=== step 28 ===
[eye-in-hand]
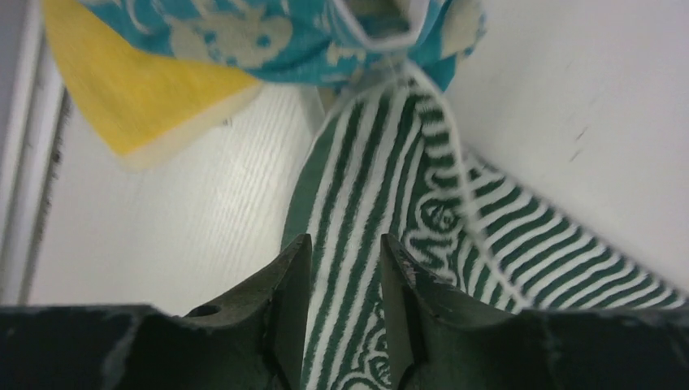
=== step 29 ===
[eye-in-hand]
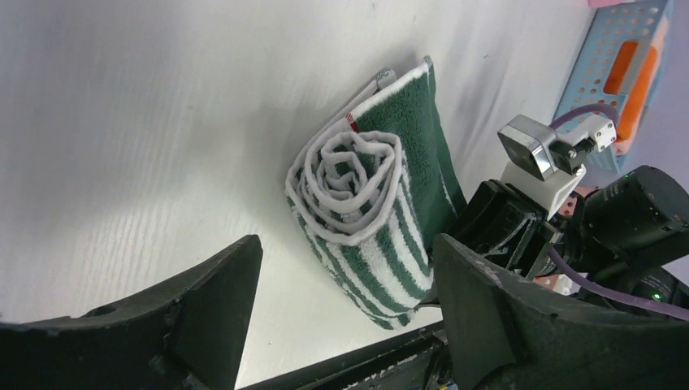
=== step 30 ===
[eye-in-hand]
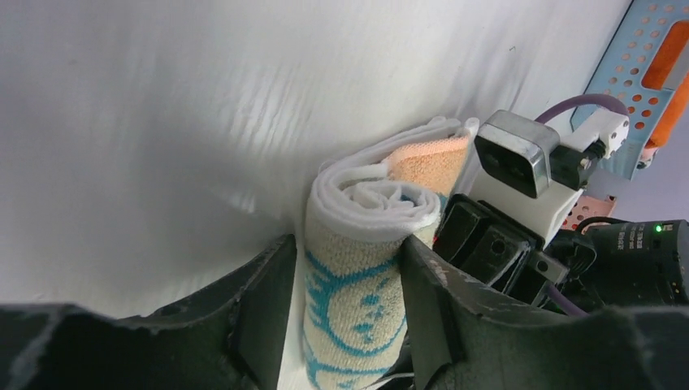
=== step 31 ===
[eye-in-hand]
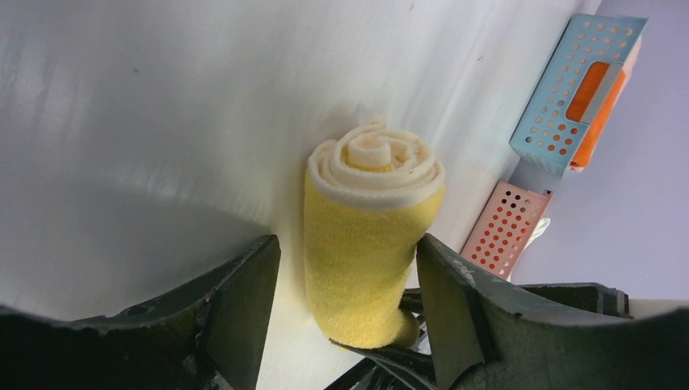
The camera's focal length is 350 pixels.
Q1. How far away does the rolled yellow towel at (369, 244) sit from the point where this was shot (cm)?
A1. It's about 12.7 centimetres away.

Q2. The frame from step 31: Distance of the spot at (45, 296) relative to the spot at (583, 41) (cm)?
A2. It comes to 57.8 centimetres.

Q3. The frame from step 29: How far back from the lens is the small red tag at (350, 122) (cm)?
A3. Roughly 20.9 centimetres.

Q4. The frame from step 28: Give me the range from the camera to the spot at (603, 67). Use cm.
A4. About 24.4 centimetres from the camera.

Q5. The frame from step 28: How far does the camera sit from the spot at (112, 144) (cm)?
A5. That's 22.8 centimetres.

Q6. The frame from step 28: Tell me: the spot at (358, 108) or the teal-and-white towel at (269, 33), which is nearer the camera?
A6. The teal-and-white towel at (269, 33) is in front.

